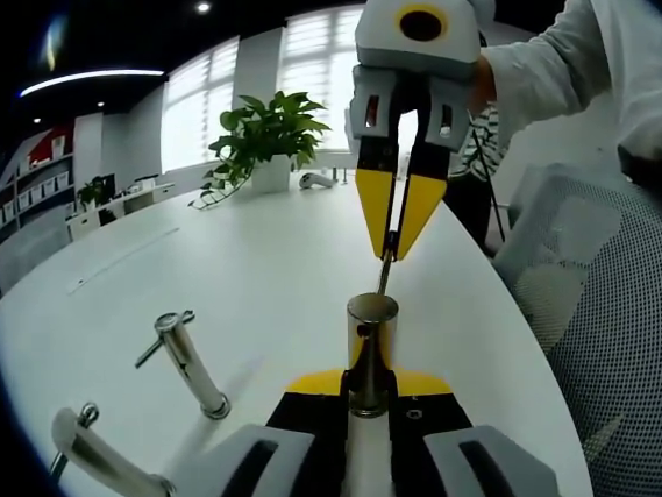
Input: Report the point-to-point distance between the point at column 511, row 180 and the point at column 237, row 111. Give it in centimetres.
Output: 203.8cm.
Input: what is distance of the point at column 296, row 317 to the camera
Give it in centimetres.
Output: 18.9cm.
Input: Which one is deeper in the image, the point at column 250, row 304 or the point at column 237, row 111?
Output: The point at column 237, row 111.
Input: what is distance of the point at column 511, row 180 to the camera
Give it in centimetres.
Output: 160.9cm.
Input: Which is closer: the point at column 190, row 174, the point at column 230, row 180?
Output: The point at column 230, row 180.
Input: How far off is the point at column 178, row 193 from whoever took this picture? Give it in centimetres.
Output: 330.9cm.
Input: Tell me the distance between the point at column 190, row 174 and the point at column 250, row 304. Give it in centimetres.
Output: 375.6cm.
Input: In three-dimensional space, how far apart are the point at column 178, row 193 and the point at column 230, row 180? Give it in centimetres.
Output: 343.2cm.
